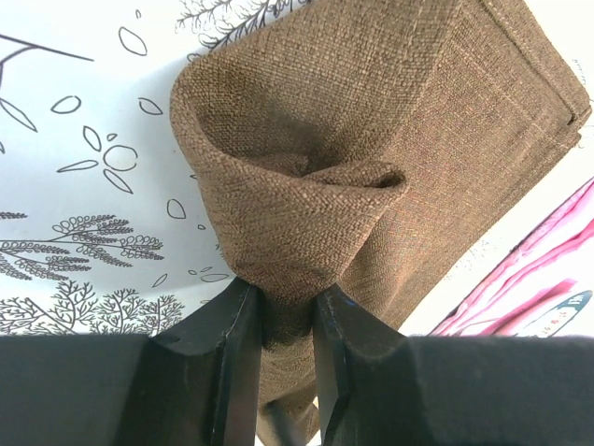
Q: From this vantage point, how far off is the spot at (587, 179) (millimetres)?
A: 259 millimetres
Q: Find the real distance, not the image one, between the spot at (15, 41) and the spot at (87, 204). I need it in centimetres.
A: 4.2 centimetres
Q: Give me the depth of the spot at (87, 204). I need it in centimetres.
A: 9.9 centimetres
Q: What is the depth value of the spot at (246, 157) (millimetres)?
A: 111 millimetres
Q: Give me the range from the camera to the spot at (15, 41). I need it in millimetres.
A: 71 millimetres
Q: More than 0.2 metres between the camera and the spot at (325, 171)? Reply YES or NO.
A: NO
